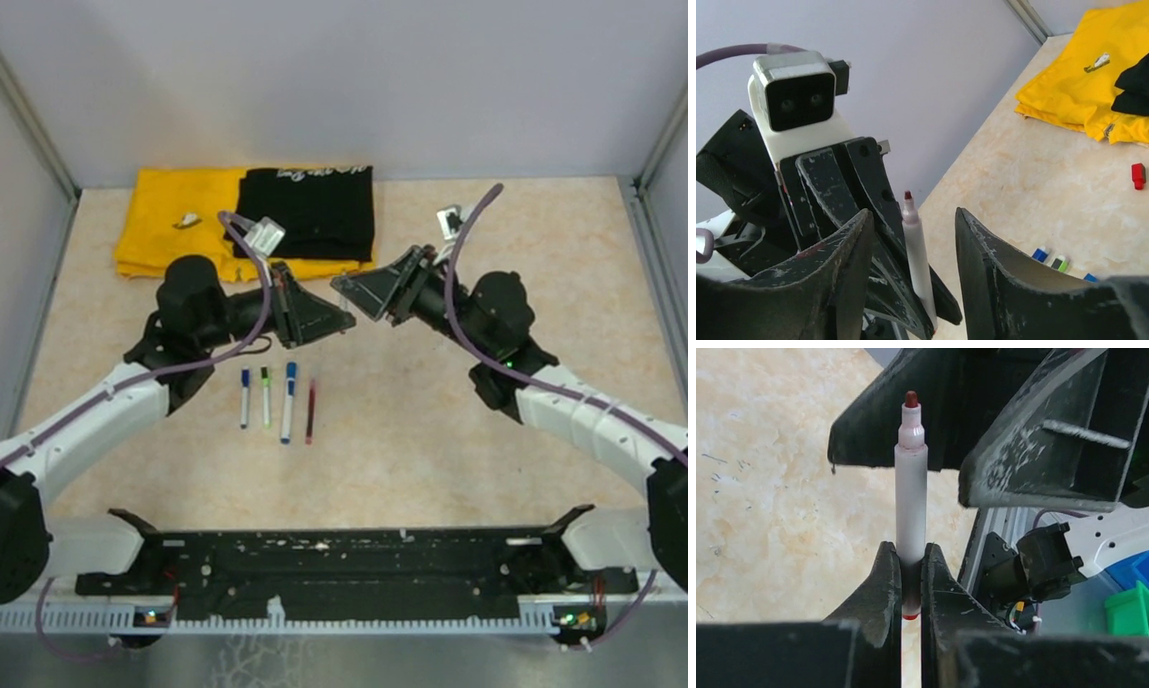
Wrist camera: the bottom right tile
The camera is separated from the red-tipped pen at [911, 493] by 11.2 centimetres.
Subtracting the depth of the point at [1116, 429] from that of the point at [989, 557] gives 48.4 centimetres.
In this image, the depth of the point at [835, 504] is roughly 47.6 centimetres.
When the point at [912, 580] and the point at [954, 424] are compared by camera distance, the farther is the point at [954, 424].
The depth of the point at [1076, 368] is 11.2 centimetres.
